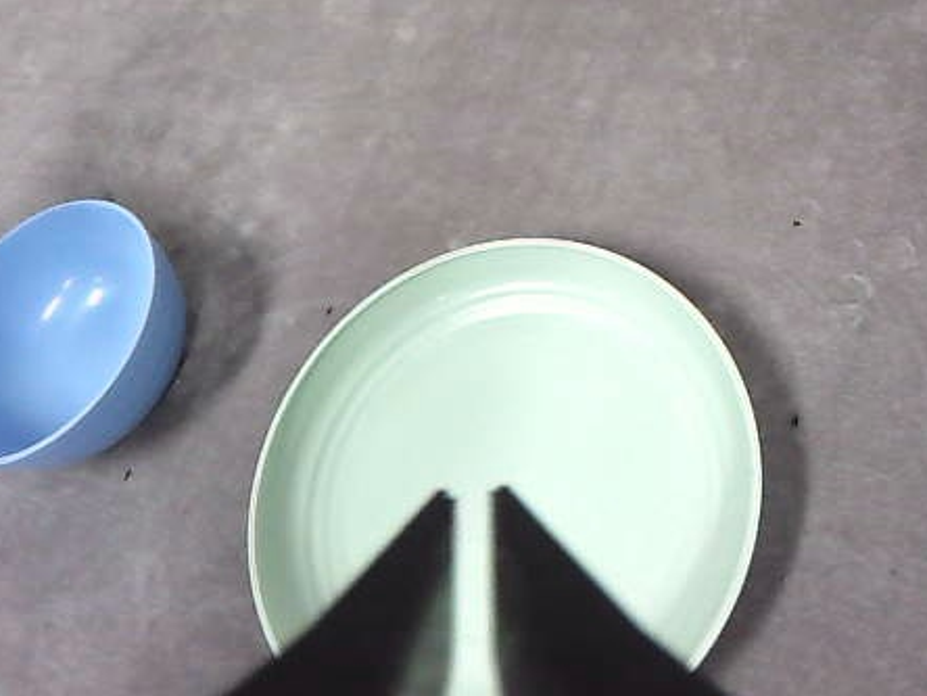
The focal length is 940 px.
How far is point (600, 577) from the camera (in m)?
0.333
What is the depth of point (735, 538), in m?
0.308
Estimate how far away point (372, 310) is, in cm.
39.3
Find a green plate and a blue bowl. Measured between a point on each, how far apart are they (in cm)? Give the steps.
Green plate: at (543, 368), depth ≈ 37.8 cm
Blue bowl: at (57, 339), depth ≈ 48.9 cm
Gap in the image plane ≈ 24.3 cm
Depth gap = 48.9 − 37.8 = 11.1 cm
Distance = √(gap in the image plane² + depth gap²) = √(24.3² + 11.1²) = 26.7 cm
